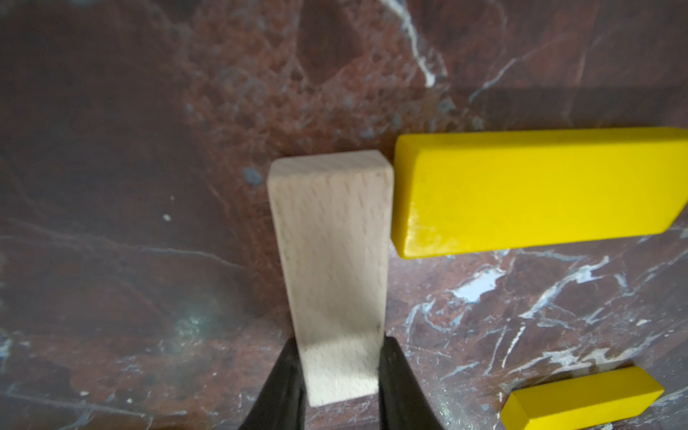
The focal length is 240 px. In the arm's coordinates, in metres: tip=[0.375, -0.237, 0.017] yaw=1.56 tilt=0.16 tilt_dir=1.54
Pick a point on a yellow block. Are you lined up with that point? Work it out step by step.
Yellow block: pixel (520, 194)
Spot straight below the gripper: (343, 350)
Gap right in the image ≈ 0.045 m
Gap up in the image ≈ 0.064 m
Image right, in the arm's axes = (cos(yaw), sin(yaw)) = (cos(1.56), sin(1.56)) = (0.011, 1.000)
Image up, in the arm's axes = (-sin(yaw), cos(yaw)) = (-1.000, 0.011)
Move = gap right × image right + gap up × image up = 0.045 × (0.011, 1.000) + 0.064 × (-1.000, 0.011) = (-0.064, 0.046) m
New position = tip + move = (0.375, -0.237) + (-0.064, 0.046) = (0.311, -0.191) m
Distance to move = √((-0.064)² + 0.046²) = 0.079 m
Lined up (within 0.02 m)? 0.079 ≥ 0.02, so no
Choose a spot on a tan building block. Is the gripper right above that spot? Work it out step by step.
Tan building block: pixel (331, 261)
Spot straight below the gripper: (343, 350)
Gap right in the image ≈ -0.005 m
Gap up in the image ≈ 0.049 m
Image right, in the arm's axes = (cos(yaw), sin(yaw)) = (cos(1.56), sin(1.56)) = (0.011, 1.000)
Image up, in the arm's axes = (-sin(yaw), cos(yaw)) = (-1.000, 0.011)
Move = gap right × image right + gap up × image up = -0.005 × (0.011, 1.000) + 0.049 × (-1.000, 0.011) = (-0.049, -0.004) m
New position = tip + move = (0.375, -0.237) + (-0.049, -0.004) = (0.326, -0.241) m
Distance to move = √((-0.049)² + (-0.004)²) = 0.049 m
Lined up (within 0.02 m)? 0.049 ≥ 0.02, so no
